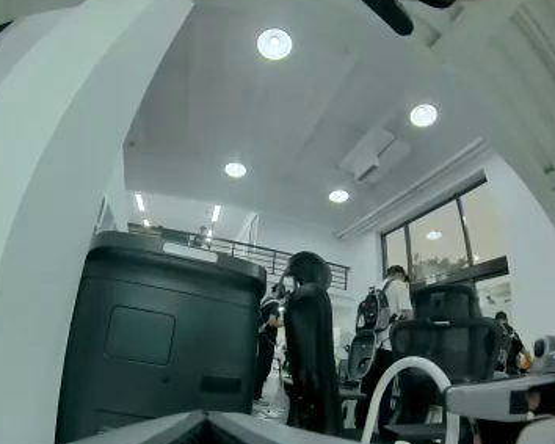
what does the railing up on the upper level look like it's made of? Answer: it looks like it's made of metal.
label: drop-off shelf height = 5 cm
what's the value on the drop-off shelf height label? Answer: 5 cm
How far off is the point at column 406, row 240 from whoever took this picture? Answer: 6.33 m
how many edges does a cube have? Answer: a cube has 12 edges.
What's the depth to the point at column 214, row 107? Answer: 4.80 m
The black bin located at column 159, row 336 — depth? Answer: 0.45 m
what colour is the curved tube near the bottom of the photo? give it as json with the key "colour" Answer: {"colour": "white"}
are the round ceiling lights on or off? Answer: they're on
